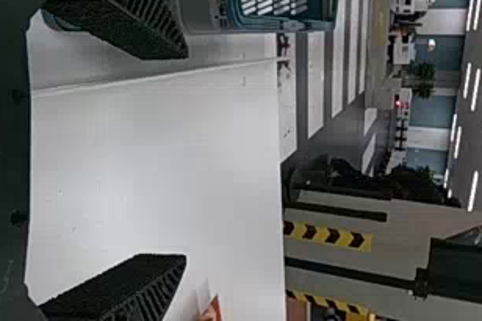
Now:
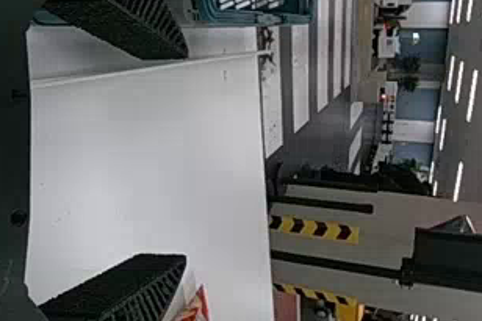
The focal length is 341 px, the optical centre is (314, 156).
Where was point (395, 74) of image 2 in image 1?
[409, 80]
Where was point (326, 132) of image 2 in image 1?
[339, 138]
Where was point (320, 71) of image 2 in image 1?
[334, 77]
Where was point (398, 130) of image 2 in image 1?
[412, 137]
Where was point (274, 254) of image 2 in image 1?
[286, 260]
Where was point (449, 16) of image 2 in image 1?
[466, 23]
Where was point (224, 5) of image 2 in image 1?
[246, 11]
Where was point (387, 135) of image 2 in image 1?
[401, 142]
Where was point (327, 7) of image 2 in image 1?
[344, 13]
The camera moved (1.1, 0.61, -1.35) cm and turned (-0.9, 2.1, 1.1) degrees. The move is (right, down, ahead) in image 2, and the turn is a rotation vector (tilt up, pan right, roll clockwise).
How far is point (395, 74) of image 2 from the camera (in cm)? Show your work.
Same point in image 1: (409, 80)
Lens distortion: small
Without the rotation = (409, 80) rotated by (0.9, -2.1, -1.1) degrees = (394, 73)
Shift in x = 394 - 395 = -1 px, too small to triangulate
Depth by eye: about 1444.3 cm
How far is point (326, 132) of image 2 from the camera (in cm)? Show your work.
Same point in image 1: (339, 138)
Lens distortion: small
Without the rotation = (339, 138) rotated by (0.9, -2.1, -1.1) degrees = (326, 132)
Shift in x = 326 - 326 = 0 px, too small to triangulate
Depth by eye: about 488.7 cm
